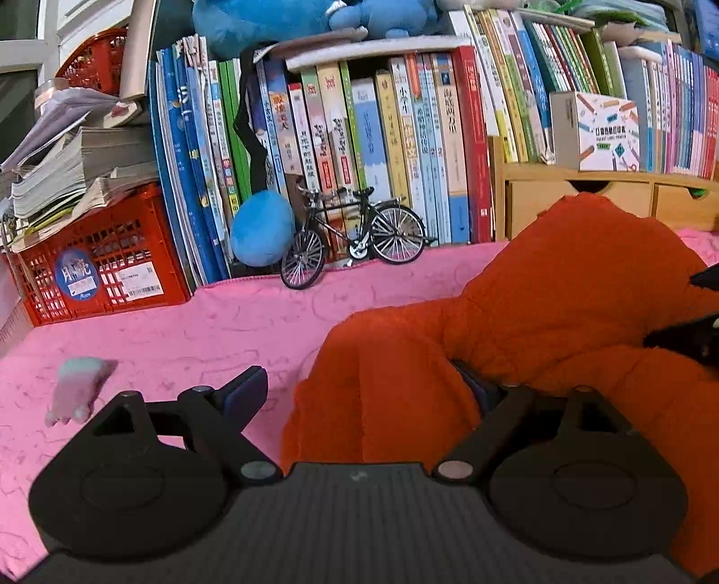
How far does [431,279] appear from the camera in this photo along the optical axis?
31.5 centimetres

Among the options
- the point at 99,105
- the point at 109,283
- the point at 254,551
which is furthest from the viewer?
the point at 109,283

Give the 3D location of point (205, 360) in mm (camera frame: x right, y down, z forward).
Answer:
(-122, 54, 244)

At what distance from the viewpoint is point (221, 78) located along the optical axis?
28.1cm

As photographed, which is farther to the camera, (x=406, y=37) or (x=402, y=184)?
(x=402, y=184)

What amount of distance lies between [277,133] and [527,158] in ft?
1.01

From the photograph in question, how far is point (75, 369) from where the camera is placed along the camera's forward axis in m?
0.21

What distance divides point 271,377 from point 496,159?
0.30 m

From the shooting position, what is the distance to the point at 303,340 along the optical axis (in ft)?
0.83

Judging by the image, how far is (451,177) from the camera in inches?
13.88

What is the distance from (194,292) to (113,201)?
0.14 m

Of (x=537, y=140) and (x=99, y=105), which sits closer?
(x=99, y=105)

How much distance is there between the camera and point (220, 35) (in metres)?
0.26

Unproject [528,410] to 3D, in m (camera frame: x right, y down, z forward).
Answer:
(0.047, 0.033, 0.080)

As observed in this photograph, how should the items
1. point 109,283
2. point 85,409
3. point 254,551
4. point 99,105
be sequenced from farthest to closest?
point 109,283
point 99,105
point 85,409
point 254,551

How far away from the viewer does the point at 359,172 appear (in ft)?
1.18

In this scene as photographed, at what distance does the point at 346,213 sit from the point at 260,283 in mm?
120

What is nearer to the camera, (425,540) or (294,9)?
(425,540)

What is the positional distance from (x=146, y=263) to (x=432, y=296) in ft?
1.03

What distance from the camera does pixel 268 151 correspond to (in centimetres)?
32.9

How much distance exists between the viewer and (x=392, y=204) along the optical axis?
14.35 inches

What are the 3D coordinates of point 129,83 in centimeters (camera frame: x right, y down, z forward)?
(-24.3, -22.1, 24.1)

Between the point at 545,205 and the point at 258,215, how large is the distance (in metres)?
0.31
